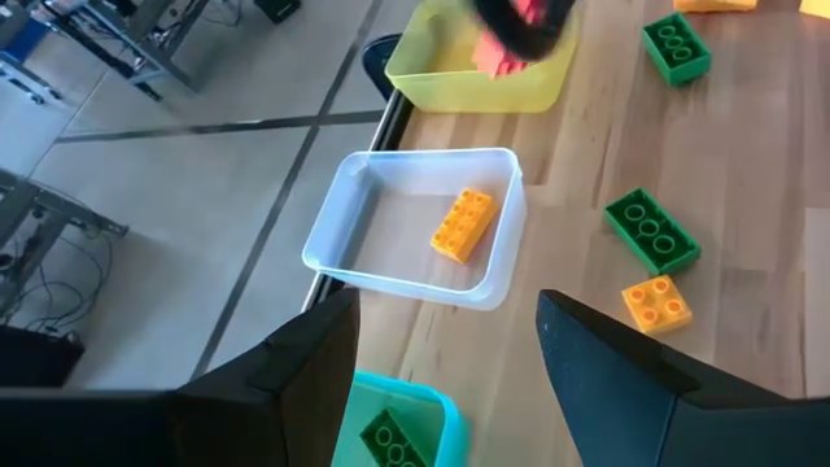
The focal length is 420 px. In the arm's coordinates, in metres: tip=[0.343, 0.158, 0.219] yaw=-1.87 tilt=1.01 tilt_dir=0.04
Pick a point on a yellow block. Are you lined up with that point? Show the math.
Yellow block: pixel (463, 223)
Going straight down, the gripper lands at: (594, 429)
Offset right in the picture: about -0.072 m
Offset up in the picture: about 0.171 m
Picture right, in the arm's axes = (cos(yaw), sin(yaw)) = (cos(-1.87), sin(-1.87)) = (-0.295, -0.956)
Picture up, in the arm's axes = (-sin(yaw), cos(yaw)) = (0.956, -0.295)
Move = offset right * picture right + offset up * picture up = -0.072 * (-0.295, -0.956) + 0.171 * (0.956, -0.295) = (0.185, 0.018) m
Goal = tip + move = (0.343, 0.158) + (0.185, 0.018) = (0.528, 0.176) m
Distance to move = sqrt(0.185^2 + 0.018^2) = 0.186 m
Lined up (within 0.02 m)? 0.186 >= 0.02, so no
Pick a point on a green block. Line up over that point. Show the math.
Green block: pixel (388, 435)
Going straight down, the gripper lands at: (594, 429)
Offset right in the picture: about -0.149 m
Offset up in the picture: about 0.003 m
Picture right, in the arm's axes = (cos(yaw), sin(yaw)) = (cos(-1.87), sin(-1.87)) = (-0.295, -0.956)
Picture up, in the arm's axes = (-sin(yaw), cos(yaw)) = (0.956, -0.295)
Move = offset right * picture right + offset up * picture up = -0.149 * (-0.295, -0.956) + 0.003 * (0.956, -0.295) = (0.047, 0.142) m
Goal = tip + move = (0.343, 0.158) + (0.047, 0.142) = (0.390, 0.300) m
Distance to move = sqrt(0.047^2 + 0.142^2) = 0.150 m
Lined up before the move (within 0.02 m)? 0.150 >= 0.02, so no
